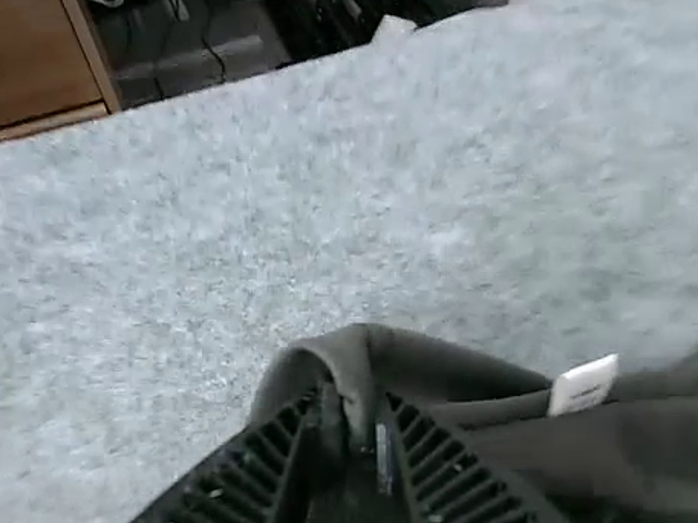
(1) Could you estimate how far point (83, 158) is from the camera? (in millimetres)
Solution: 278 mm
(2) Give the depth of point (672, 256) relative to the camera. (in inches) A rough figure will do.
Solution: 9 in
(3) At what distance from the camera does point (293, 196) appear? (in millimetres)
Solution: 254 mm
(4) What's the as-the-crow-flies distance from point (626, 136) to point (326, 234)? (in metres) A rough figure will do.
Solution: 0.12 m
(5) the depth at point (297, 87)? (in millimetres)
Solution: 282 mm
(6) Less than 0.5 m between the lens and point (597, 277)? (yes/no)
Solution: yes
